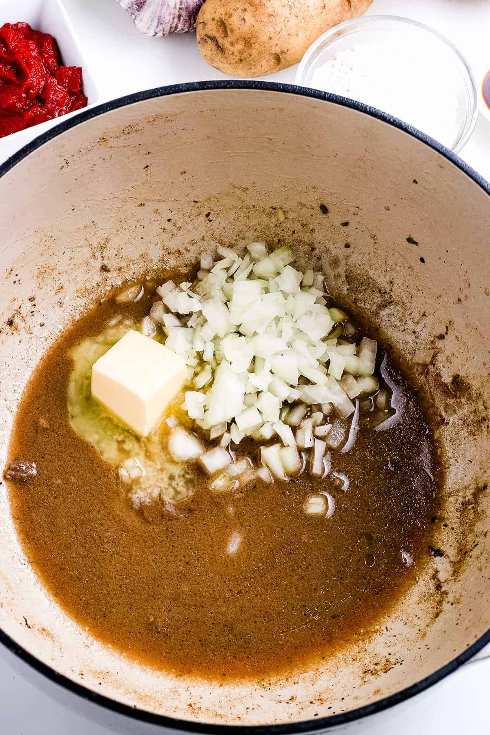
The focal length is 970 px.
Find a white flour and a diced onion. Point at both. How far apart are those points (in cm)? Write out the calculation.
White flour: at (395, 85), depth ~ 52.6 cm
Diced onion: at (263, 361), depth ~ 49.4 cm
Difference across the image ~ 16.6 cm
Depth difference = 52.6 - 49.4 = 3.2 cm
Total distance = sqrt(difference across the image**2 + depth difference**2) = sqrt(16.6**2 + 3.2**2) = 16.9 cm
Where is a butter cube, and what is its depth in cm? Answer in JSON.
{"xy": [137, 380], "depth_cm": 47.1}
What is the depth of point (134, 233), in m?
0.51
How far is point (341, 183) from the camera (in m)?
0.49
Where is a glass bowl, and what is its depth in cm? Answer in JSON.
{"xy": [416, 43], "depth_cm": 54.1}
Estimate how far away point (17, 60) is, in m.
0.52
